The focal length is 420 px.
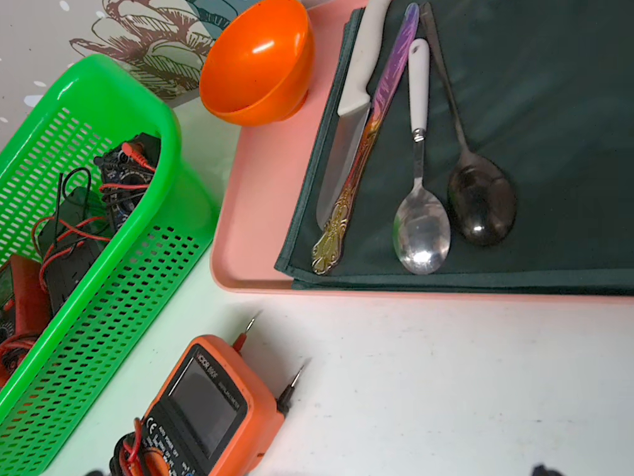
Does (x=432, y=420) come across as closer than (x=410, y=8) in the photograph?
Yes

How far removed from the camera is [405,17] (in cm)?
35.9

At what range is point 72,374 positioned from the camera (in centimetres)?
34.1

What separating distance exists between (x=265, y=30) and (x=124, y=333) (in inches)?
10.85

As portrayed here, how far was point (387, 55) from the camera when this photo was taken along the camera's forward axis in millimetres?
352

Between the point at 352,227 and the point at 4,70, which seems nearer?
the point at 352,227

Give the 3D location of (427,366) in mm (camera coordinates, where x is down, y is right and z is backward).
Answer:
(73, 67, -255)

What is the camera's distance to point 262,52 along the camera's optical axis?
0.387 metres

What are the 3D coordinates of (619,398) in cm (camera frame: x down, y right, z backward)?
(7.3, 14.8, -20.5)

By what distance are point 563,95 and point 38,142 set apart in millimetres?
485

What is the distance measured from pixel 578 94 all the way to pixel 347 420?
23.2 cm

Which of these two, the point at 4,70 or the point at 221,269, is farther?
the point at 4,70

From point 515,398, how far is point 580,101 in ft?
0.542

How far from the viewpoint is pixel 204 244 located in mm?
373

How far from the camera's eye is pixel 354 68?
13.76 inches

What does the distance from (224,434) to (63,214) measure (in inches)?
12.29

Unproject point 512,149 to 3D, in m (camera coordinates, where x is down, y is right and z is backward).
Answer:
(-0.051, 0.123, -0.267)

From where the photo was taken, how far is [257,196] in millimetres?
373

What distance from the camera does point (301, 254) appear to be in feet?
1.046

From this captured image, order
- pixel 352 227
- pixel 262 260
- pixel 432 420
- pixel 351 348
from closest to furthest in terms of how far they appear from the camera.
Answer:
pixel 432 420, pixel 351 348, pixel 352 227, pixel 262 260

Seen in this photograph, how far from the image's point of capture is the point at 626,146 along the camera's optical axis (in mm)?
232

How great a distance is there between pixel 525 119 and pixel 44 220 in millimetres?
489

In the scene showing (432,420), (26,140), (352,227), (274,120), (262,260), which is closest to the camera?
(432,420)
